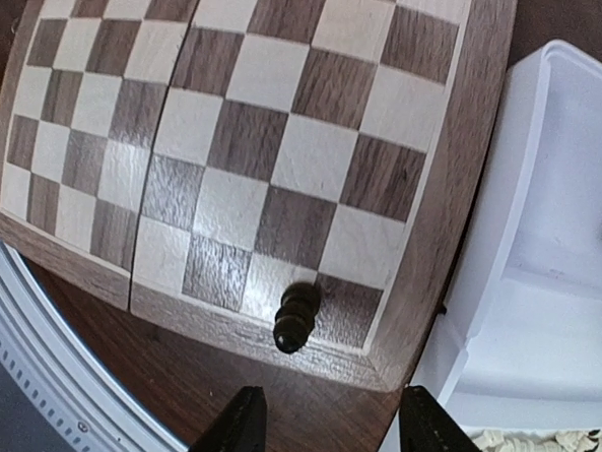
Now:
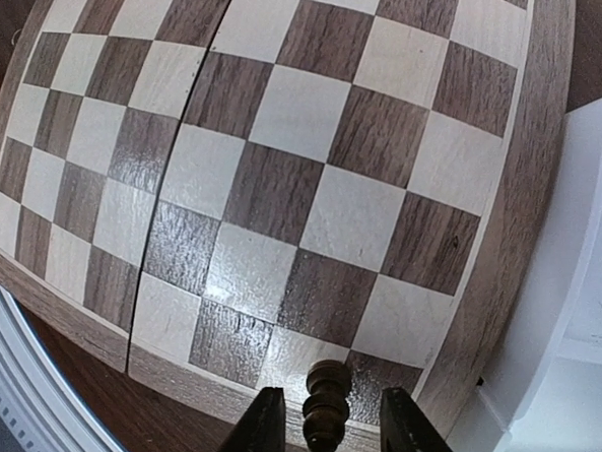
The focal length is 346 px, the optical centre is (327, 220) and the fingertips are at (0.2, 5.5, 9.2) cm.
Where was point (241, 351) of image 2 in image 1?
[225, 279]
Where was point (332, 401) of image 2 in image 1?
[299, 310]
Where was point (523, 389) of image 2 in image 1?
[474, 308]
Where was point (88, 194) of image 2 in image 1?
[92, 155]
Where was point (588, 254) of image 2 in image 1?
[525, 184]
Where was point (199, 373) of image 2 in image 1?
[191, 302]
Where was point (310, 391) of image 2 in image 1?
[282, 307]
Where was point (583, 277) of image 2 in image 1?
[522, 205]
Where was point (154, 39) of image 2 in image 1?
[143, 19]
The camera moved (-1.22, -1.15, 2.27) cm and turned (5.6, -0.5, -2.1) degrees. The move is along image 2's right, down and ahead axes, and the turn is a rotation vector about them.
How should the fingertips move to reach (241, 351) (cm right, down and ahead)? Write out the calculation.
In image 1: (225, 279)
Lens distortion: too large to triangulate
Estimated depth: about 12.4 cm
Right of the camera: about -3.3 cm
Down from the camera: about 5.1 cm
Offset = (right, down, depth) - fingertips = (-3.3, 5.1, 12.4) - (0.2, 5.5, 9.2) = (-3.5, -0.4, 3.2) cm
If I closed now, would that point be between the fingertips? no
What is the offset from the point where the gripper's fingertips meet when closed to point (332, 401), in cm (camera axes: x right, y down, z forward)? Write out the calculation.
In image 1: (299, 310)
Lens distortion: too large to triangulate
Estimated depth: about 9.5 cm
Right of the camera: about 0.2 cm
Down from the camera: about 5.5 cm
Offset = (right, down, depth) - fingertips = (0.2, 5.5, 9.5) - (0.2, 5.5, 9.2) = (0.0, 0.0, 0.3) cm
If I closed now, would that point be between the fingertips? yes
